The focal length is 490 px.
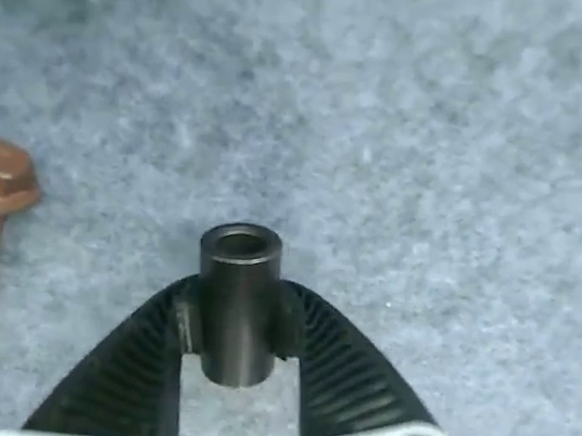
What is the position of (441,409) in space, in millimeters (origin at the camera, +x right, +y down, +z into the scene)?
(47, 60, 156)

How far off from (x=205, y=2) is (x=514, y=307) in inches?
4.56

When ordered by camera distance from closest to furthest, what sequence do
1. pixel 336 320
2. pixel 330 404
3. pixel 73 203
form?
pixel 330 404
pixel 336 320
pixel 73 203

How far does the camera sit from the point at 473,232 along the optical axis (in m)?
0.131

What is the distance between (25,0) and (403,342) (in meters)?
0.132

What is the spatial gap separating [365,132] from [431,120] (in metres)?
0.016

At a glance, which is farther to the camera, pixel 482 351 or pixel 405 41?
pixel 482 351

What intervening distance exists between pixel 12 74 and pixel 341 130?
3.16 inches

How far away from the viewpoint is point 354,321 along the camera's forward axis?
0.472 ft

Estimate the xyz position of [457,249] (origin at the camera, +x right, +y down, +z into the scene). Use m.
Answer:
(0.045, 0.009, 0.133)

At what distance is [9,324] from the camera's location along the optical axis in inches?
5.72

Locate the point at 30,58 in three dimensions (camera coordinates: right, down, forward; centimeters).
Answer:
(-6.1, -3.8, 11.6)

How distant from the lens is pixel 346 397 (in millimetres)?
88

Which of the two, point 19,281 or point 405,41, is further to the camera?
point 19,281

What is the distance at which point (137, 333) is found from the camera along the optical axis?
102 mm

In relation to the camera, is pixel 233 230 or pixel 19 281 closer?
pixel 233 230

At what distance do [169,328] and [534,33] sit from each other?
106mm

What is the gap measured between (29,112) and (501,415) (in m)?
0.162

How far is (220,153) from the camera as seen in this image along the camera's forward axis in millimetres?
124

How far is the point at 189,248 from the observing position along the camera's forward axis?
0.443 ft

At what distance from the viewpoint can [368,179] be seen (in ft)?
0.413

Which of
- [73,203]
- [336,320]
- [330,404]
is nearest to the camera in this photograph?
[330,404]

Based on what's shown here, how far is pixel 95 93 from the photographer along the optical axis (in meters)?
0.119
